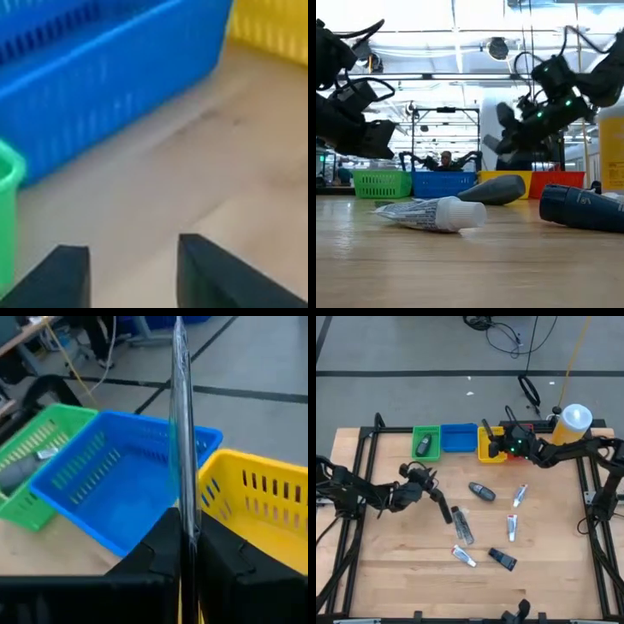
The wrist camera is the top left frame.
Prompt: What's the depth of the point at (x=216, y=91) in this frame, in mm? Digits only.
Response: 290

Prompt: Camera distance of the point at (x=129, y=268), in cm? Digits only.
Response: 20.8

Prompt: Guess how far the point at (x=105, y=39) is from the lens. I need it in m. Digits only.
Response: 0.230

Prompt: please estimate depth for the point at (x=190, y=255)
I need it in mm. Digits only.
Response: 98

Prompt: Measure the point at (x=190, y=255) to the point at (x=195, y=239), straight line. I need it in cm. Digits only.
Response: 0.9

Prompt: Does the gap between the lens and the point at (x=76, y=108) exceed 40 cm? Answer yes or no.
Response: no

